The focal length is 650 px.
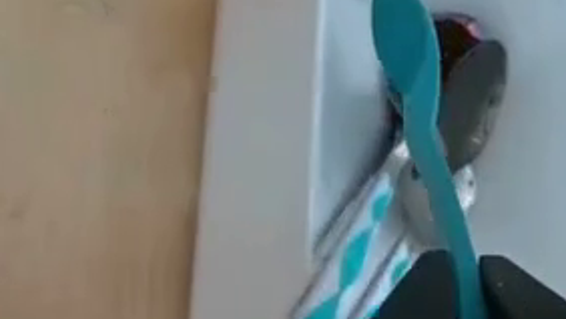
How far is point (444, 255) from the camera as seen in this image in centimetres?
10.0

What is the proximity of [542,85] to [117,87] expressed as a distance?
0.164 m

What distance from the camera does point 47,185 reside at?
6.69 inches

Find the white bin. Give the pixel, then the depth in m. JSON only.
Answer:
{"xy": [556, 45], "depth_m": 0.244}

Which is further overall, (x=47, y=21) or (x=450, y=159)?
(x=450, y=159)

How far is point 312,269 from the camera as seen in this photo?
142 mm

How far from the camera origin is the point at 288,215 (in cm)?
15.3

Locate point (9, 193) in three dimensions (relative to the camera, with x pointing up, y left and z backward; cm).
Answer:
(-0.8, 6.3, -16.5)

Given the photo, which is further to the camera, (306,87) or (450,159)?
(450,159)

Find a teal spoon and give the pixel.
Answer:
(426, 145)

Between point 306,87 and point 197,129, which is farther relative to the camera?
point 197,129

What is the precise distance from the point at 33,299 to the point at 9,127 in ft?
0.135

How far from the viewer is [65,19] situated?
7.09 inches

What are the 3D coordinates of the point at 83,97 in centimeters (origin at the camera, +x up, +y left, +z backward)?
(1.6, 5.0, -17.9)

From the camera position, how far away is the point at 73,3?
0.599 ft

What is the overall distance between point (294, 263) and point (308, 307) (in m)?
0.014

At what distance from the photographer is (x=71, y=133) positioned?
176 millimetres

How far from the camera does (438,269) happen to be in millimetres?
95

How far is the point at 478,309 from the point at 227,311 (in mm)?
95
